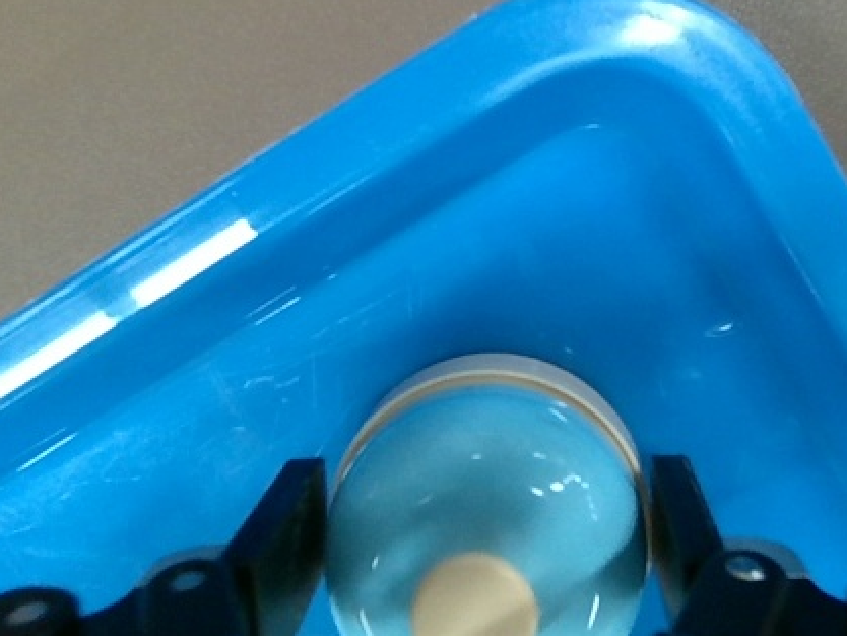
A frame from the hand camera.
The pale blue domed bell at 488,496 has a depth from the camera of five inches.
